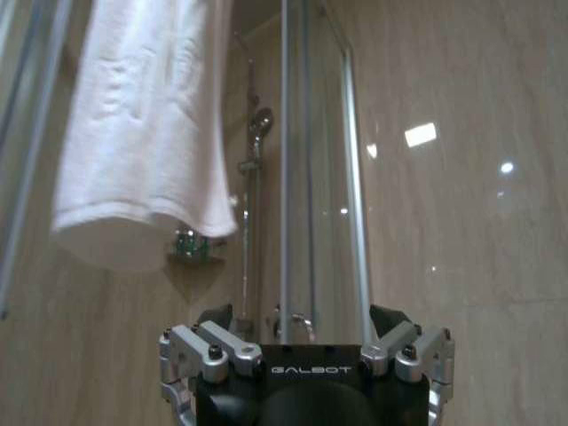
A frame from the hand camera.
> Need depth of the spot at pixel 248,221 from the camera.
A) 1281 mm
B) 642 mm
A
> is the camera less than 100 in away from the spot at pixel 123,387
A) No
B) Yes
B
